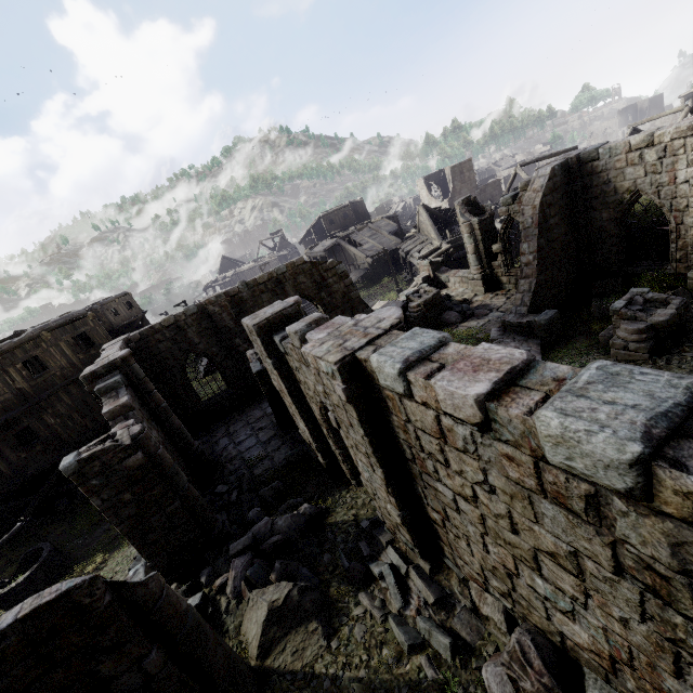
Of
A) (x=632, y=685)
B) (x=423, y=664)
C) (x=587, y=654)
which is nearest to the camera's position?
(x=632, y=685)

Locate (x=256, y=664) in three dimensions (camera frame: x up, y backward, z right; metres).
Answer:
(-5.65, -6.16, -1.61)

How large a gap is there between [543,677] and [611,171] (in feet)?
52.8

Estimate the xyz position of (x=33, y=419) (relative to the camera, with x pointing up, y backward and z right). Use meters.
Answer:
(-3.60, -17.05, -15.42)

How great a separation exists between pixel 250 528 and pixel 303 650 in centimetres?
376

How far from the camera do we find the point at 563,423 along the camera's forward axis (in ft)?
7.72

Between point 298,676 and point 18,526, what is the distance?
13011mm

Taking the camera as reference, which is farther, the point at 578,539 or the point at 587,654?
the point at 587,654

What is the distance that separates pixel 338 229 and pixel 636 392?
54309 millimetres

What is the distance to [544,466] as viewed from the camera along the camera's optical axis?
2799 millimetres

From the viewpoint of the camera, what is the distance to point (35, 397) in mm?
17266

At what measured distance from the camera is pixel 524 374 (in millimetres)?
3127

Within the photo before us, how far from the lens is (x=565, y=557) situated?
3.19 m

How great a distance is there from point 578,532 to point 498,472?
2.45ft

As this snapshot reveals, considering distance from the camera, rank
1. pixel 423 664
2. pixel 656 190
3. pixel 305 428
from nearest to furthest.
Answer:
1. pixel 423 664
2. pixel 305 428
3. pixel 656 190

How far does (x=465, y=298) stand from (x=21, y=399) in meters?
23.9

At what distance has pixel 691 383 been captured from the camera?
225cm

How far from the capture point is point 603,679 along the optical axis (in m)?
3.78

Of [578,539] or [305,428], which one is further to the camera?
[305,428]

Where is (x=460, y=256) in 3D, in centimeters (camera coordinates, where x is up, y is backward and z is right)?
(720, -2761, 910)

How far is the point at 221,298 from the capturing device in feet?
58.5

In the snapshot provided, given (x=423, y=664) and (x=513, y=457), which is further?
(x=423, y=664)

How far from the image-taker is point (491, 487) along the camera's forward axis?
367 cm
